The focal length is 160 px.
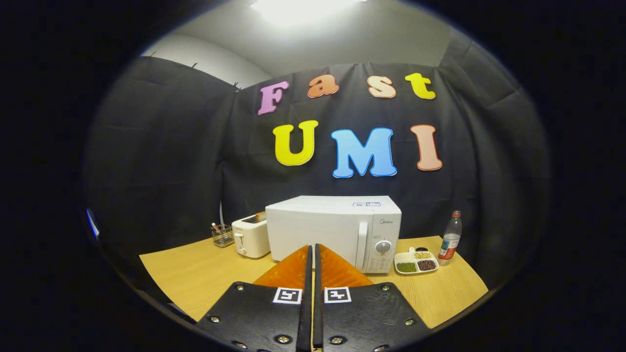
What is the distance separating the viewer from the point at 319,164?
0.86 metres

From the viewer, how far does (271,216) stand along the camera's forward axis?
1.471 feet

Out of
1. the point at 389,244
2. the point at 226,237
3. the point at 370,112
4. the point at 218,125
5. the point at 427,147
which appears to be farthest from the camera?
the point at 218,125

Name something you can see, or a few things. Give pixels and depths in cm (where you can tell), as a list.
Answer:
- round dial (383, 247): 33.0 cm
- white divided dish (416, 261): 37.3 cm
- vertical handle (361, 244): 35.2 cm
- wooden bench (195, 274)

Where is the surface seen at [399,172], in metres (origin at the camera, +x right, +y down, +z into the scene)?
(0.409, -0.055, 0.731)

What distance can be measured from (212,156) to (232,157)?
14.9 cm

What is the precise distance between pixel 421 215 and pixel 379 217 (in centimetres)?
52.0

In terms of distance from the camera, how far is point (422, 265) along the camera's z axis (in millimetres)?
343

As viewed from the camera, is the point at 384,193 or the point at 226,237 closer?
the point at 226,237

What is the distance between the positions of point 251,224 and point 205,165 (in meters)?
0.75

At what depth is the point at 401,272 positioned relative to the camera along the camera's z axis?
1.108ft

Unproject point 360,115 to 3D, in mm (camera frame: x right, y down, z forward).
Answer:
(236, -435, 810)

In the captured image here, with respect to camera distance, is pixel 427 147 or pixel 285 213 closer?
pixel 285 213

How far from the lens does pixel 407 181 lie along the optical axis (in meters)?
0.72

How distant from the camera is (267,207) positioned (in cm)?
45.6

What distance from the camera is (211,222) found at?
916mm

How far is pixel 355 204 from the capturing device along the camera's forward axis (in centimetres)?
46.8

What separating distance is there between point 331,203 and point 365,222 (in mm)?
166
